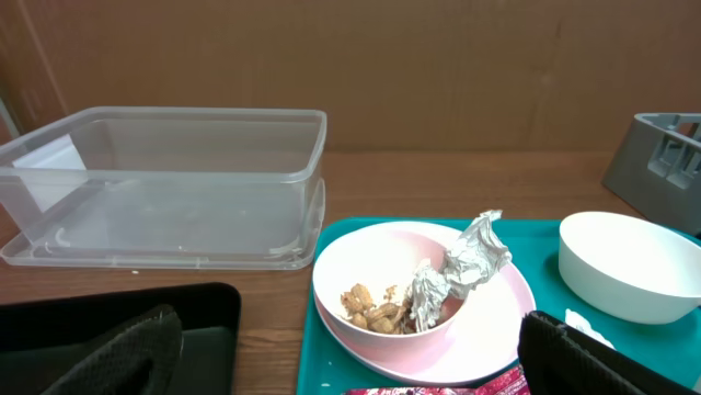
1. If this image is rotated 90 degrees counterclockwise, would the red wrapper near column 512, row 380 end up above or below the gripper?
above
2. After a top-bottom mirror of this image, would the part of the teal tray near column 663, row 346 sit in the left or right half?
right
